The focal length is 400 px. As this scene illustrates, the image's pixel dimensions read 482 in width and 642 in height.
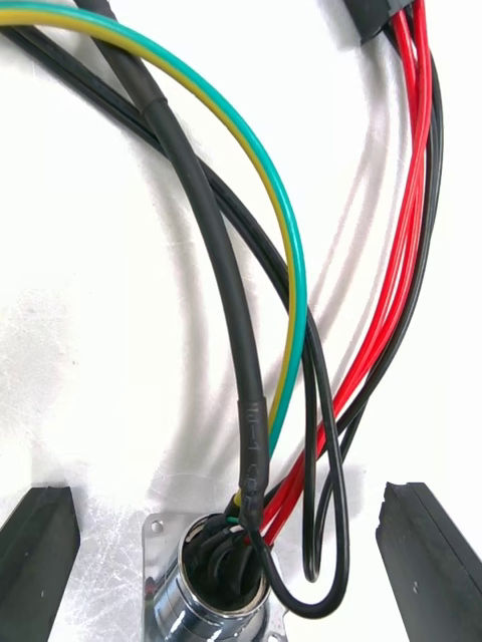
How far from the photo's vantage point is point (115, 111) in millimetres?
81

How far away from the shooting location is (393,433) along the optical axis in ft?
0.357

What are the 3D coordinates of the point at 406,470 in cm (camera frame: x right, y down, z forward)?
(4.8, 4.4, 11.2)

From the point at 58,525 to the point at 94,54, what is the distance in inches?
4.04

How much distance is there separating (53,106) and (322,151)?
5.8cm

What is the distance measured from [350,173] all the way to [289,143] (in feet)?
0.052

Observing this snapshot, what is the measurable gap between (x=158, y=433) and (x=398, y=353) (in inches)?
2.57

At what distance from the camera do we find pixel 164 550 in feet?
0.341

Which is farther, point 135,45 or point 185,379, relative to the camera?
point 185,379

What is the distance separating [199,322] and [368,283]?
0.043m

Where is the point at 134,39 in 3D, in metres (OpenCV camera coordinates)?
(-0.019, -0.051, 0.070)

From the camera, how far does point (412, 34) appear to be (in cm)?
8.2

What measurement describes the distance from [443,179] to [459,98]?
1.8 cm

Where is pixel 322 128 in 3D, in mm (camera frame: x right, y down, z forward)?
(19, -43, 88)

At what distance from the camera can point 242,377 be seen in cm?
7.3

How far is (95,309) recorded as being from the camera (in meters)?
0.091

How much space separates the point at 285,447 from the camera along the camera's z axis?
10.3cm

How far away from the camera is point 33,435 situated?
95 millimetres

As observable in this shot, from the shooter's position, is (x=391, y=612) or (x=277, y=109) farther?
(x=391, y=612)

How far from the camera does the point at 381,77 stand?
8.7 centimetres
